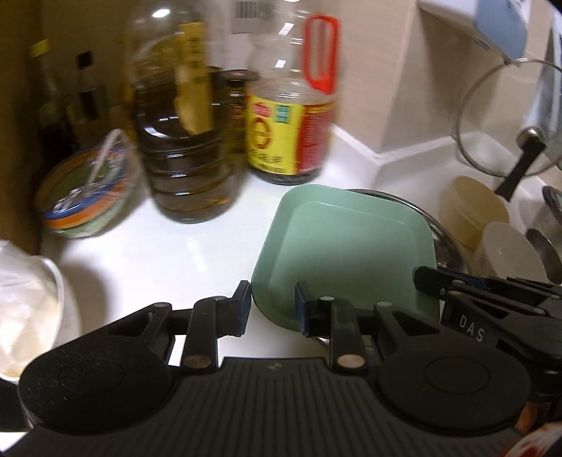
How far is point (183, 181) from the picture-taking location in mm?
258

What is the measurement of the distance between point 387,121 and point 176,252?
29.7 cm

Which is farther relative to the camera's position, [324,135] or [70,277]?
[324,135]

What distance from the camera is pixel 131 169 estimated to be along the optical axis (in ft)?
0.952

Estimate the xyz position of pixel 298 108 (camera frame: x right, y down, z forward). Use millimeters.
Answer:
(26, -128, 271)

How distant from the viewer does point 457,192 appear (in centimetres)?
30.4

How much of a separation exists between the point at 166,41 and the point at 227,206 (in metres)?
0.204

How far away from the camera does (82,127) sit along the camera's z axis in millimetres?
322

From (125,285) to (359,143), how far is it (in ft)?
1.129

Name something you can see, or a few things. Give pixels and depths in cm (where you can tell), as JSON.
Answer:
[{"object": "square mint-green plate", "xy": [351, 253], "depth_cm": 19.0}, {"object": "plastic bag", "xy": [25, 306]}]

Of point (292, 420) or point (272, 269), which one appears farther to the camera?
point (272, 269)

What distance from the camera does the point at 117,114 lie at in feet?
1.168

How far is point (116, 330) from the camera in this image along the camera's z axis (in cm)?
7.0

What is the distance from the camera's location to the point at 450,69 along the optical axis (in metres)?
0.275

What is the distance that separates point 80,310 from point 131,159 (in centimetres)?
19.4

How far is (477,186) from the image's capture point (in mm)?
329

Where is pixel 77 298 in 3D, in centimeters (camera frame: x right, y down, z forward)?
(-21.6, 8.2, 21.8)

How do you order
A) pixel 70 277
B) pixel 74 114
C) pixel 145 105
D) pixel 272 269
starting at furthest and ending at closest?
1. pixel 74 114
2. pixel 70 277
3. pixel 145 105
4. pixel 272 269
